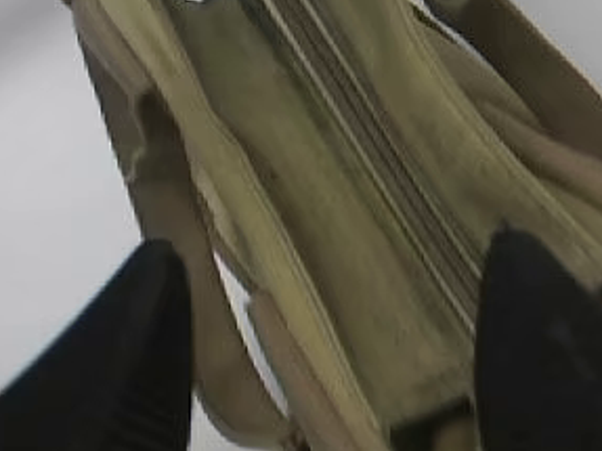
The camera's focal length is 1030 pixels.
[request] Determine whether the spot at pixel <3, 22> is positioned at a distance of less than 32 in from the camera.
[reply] Yes.
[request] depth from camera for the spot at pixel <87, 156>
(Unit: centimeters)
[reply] The spot at pixel <87, 156> sits about 51.5 cm away.
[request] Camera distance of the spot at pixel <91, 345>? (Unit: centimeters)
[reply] Close to 9.5 cm.
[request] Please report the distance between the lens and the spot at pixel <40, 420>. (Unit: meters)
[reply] I'd say 0.084 m.
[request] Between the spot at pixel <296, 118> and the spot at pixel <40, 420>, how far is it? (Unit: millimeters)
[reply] Estimated: 202 mm.
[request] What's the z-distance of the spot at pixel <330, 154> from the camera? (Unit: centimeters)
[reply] Its depth is about 28.0 cm.
